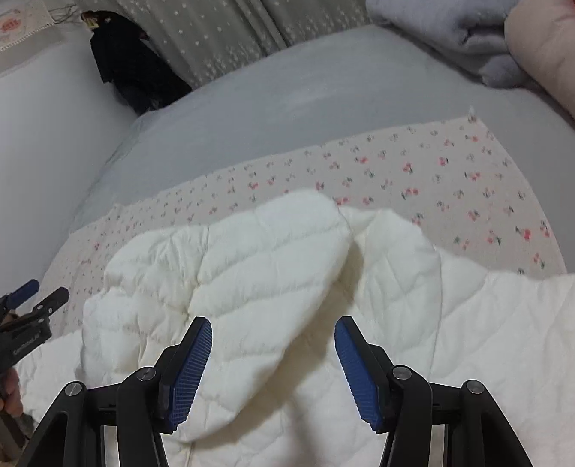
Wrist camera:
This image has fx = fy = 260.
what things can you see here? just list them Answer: fluffy white blanket, flowered sheet, folded grey fabric, black item, gripper fingers
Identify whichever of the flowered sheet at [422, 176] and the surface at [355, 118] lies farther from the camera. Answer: The surface at [355, 118].
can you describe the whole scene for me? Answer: a fluffy off-white blanket is bunched up over a flower-patterned sheet on a grey padded surface. some folded grey fabric sits toward the back on the right, and something black lies at the back on the left. black gripper fingers poke in from the bottom, and another bit of black robot hardware shows at the left edge.
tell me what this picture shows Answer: a rumpled fluffy white blanket lies on a flowered sheet, with black gripper fingers reaching in from the bottom.
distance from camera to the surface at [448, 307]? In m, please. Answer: Around 0.160 m.
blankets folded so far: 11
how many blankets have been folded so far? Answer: 11 blankets have been folded so far.
